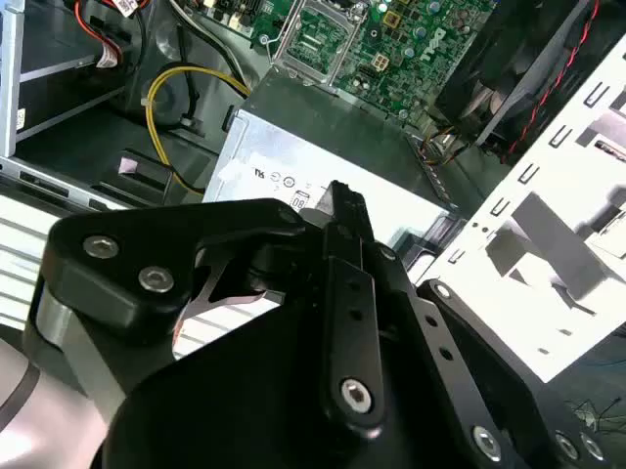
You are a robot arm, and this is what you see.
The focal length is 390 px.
Question: What is the distance between the camera and the socket seen at (318, 29) in cm? Digits only.
Answer: 30.4

Question: Next: the spot at (169, 85) or the spot at (43, 266), which is closer to the camera?
Answer: spot at (43, 266)

Question: How far into the scene is the spot at (561, 26), counting from the camera in cm? Digits only.
Answer: 17.3

Question: distance camera the spot at (586, 355)
(Unit: cm) Digits only.
Answer: 171.7

